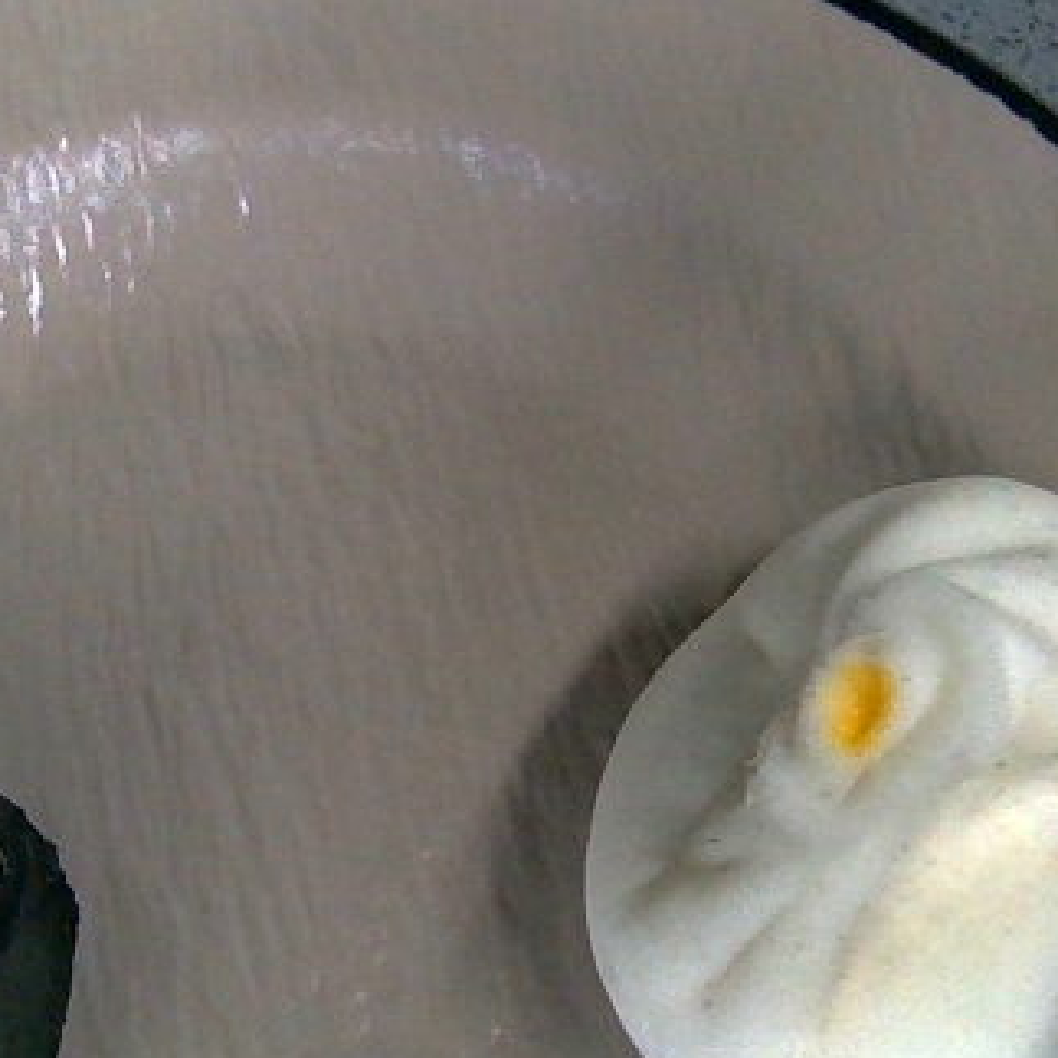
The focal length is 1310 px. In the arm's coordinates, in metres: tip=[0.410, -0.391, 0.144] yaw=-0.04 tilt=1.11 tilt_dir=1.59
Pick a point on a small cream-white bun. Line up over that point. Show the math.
Small cream-white bun: at (902, 794)
Spot straight below the gripper: (604, 912)
Offset right in the image ≈ 0.022 m
Offset up in the image ≈ 0.004 m
Image right, in the arm's axes = (cos(yaw), sin(yaw)) = (cos(-0.04), sin(-0.04)) = (0.999, -0.040)
Image up, in the arm's axes = (-sin(yaw), cos(yaw)) = (0.040, 0.999)
Move = offset right × image right + offset up × image up = 0.022 × (0.999, -0.040) + 0.004 × (0.040, 0.999) = (0.022, 0.003) m
Goal = tip + move = (0.410, -0.391) + (0.022, 0.003) = (0.432, -0.388) m
Length of the move = √(0.022² + 0.003²) = 0.022 m
Lined up to begin with (within 0.02 m)? 0.022 ≥ 0.02, so no
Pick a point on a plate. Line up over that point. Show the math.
Plate: at (188, 361)
Spot straight below the gripper: (604, 912)
Offset right in the image ≈ -0.047 m
Offset up in the image ≈ 0.072 m
Image right, in the arm's axes = (cos(yaw), sin(yaw)) = (cos(-0.04), sin(-0.04)) = (0.999, -0.040)
Image up, in the arm's axes = (-sin(yaw), cos(yaw)) = (0.040, 0.999)
Move = offset right × image right + offset up × image up = -0.047 × (0.999, -0.040) + 0.072 × (0.040, 0.999) = (-0.044, 0.074) m
Goal = tip + move = (0.410, -0.391) + (-0.044, 0.074) = (0.366, -0.317) m
Length of the move = √((-0.044)² + 0.074²) = 0.086 m
Lined up to begin with (within 0.02 m)? 0.086 ≥ 0.02, so no
